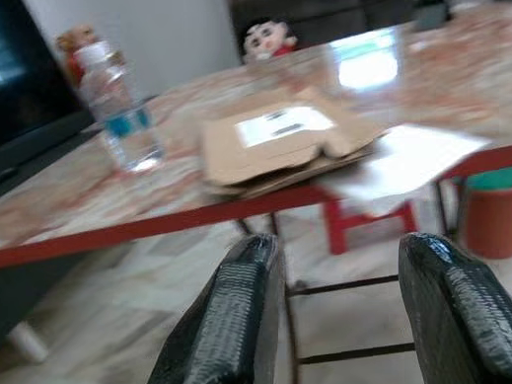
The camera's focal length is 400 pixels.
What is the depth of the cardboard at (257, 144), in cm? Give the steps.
True span ≈ 16.6 cm
Edge pixels: (204, 162), (352, 112)
Span in the image = √((352 − 204)² + (162 − 112)²) = 156 px
Depth = focal length × true span ÷ span in the image = 400 × 16.6 ÷ 156 = 42.6 cm
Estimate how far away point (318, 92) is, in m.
0.598
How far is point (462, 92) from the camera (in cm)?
43.8
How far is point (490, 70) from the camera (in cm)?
48.6
